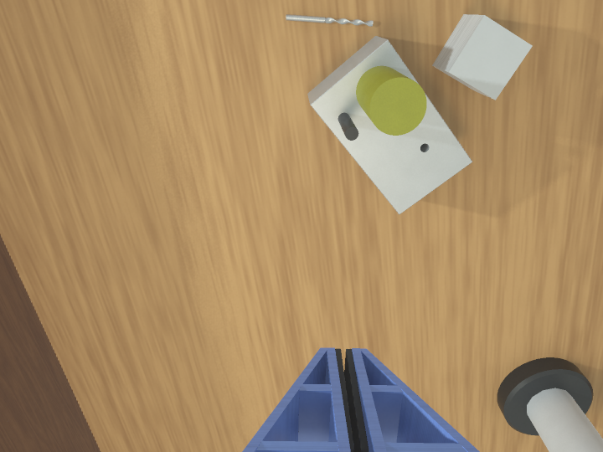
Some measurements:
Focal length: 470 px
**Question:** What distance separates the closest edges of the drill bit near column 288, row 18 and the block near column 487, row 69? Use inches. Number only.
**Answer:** 2.1

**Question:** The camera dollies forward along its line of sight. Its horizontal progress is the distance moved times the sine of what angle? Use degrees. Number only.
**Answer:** 25

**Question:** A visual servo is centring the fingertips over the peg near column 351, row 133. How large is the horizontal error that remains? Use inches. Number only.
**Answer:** 1.1

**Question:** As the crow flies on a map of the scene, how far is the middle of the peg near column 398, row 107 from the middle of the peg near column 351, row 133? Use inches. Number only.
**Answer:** 1.2

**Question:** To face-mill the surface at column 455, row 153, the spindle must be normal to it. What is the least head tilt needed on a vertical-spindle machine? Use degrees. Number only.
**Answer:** 0

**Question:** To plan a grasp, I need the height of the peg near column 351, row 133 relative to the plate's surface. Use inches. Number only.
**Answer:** 1.7

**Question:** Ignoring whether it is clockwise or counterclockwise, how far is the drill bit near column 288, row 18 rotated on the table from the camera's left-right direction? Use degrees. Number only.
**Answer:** 4

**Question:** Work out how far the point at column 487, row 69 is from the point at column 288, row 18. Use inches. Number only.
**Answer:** 5.5

